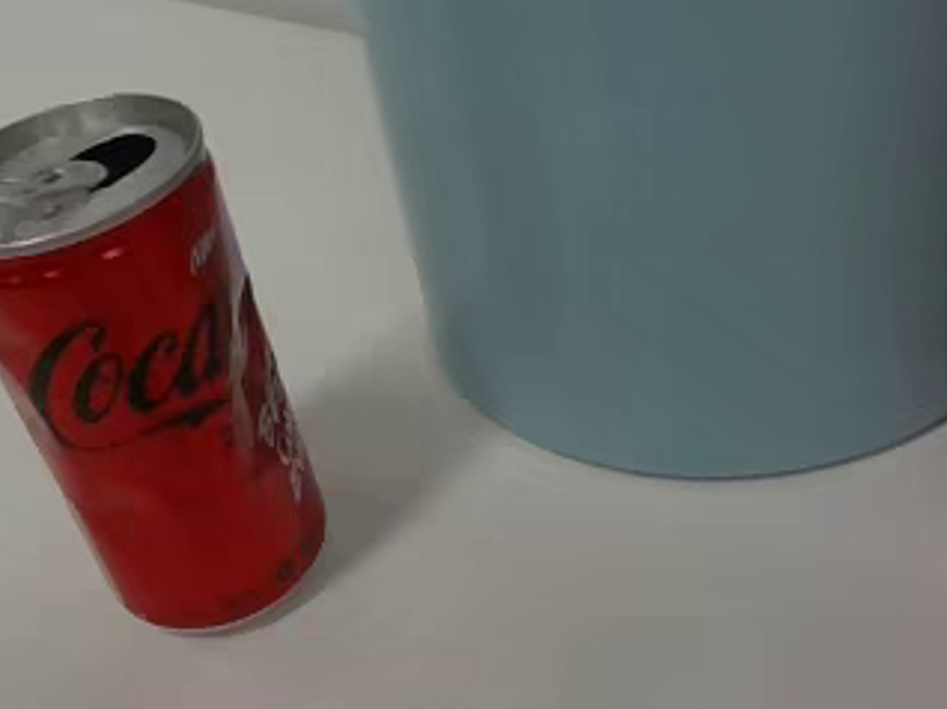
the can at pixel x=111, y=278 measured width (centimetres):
4.8
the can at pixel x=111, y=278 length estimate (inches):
4.3
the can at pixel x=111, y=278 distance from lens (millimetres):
197
